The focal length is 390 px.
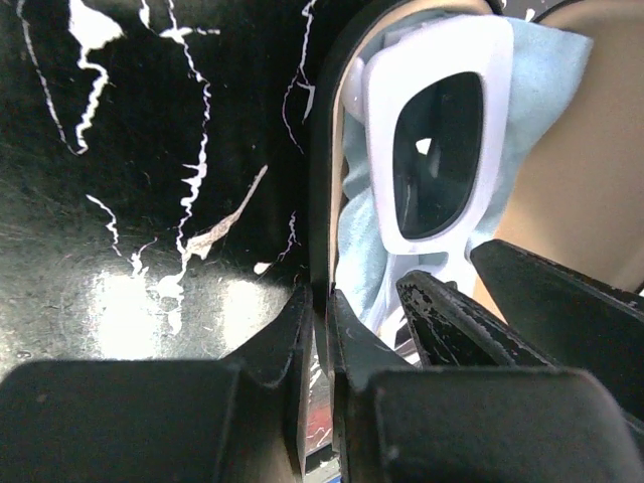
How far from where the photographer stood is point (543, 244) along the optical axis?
0.134 metres

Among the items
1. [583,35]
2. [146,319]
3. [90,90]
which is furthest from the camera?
[146,319]

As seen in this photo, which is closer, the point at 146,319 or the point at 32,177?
the point at 32,177

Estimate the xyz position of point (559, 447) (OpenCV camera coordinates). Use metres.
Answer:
(0.018, 0.016, 0.030)

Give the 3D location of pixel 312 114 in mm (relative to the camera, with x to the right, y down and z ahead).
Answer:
(-3, -33, 99)

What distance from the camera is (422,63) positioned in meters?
0.087

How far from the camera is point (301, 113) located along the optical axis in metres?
0.106

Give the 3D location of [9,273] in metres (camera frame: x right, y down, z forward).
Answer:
(-0.072, 0.006, 0.088)

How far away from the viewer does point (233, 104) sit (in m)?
0.094

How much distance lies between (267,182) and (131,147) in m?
0.038

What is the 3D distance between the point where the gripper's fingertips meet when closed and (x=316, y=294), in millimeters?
14

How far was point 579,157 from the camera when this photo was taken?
11.2cm

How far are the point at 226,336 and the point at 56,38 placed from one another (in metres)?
0.107

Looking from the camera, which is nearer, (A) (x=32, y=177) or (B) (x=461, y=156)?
(A) (x=32, y=177)

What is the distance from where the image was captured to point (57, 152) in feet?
0.260

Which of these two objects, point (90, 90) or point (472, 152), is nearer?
point (90, 90)

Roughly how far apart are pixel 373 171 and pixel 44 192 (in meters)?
0.073

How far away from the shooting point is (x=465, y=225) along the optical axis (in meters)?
0.127

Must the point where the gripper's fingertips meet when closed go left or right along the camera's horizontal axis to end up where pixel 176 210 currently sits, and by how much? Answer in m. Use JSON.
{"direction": "left", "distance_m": 0.037}

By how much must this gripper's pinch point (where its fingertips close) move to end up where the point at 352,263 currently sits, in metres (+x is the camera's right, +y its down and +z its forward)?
(0.012, -0.013, -0.015)

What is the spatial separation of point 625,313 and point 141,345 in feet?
0.457

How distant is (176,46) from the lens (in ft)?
0.261

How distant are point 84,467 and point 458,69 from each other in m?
0.100

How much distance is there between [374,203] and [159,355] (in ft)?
0.295

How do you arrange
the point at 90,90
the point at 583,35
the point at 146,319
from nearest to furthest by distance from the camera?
the point at 90,90
the point at 583,35
the point at 146,319

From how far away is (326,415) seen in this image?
0.259 meters
